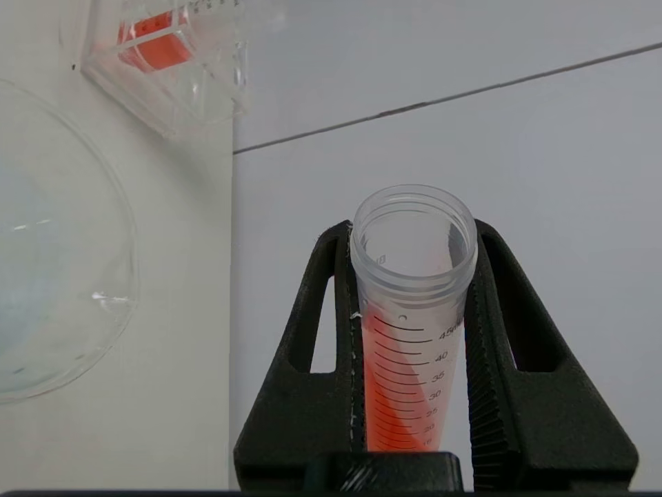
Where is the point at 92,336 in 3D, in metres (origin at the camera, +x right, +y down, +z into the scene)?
(-0.131, 0.049, 0.259)

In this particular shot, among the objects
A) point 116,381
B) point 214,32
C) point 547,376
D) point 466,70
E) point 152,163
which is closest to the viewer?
point 547,376

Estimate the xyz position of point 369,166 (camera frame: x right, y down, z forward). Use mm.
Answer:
(35, -73, 404)

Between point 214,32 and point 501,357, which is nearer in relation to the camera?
point 501,357

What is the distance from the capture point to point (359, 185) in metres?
0.402

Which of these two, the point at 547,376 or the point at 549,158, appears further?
the point at 549,158

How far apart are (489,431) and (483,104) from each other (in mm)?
362

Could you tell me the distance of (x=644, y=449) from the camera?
10.72 inches

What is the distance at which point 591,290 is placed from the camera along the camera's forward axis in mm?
311

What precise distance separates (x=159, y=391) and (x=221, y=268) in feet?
0.410

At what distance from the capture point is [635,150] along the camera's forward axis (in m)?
0.327

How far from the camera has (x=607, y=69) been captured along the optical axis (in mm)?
352

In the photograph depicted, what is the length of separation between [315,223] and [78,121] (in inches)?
7.58

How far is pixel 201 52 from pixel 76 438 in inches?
9.18

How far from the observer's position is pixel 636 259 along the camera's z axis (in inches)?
12.06

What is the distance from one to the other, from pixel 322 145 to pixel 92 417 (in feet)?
0.939

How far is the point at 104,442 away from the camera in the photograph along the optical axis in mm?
252

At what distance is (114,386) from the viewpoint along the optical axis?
26.6 centimetres

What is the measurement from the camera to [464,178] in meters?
0.370

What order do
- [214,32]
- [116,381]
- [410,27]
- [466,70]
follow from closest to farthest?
[116,381] → [214,32] → [466,70] → [410,27]

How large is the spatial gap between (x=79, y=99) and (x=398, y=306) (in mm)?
264

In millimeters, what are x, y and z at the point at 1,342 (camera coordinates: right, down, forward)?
(-147, 42, 213)

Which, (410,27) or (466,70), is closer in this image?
(466,70)
